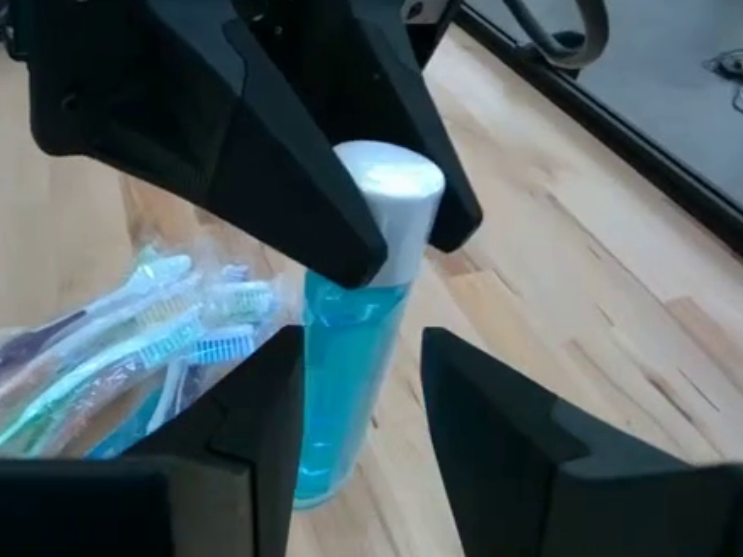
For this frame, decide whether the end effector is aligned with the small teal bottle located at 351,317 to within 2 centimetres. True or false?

True

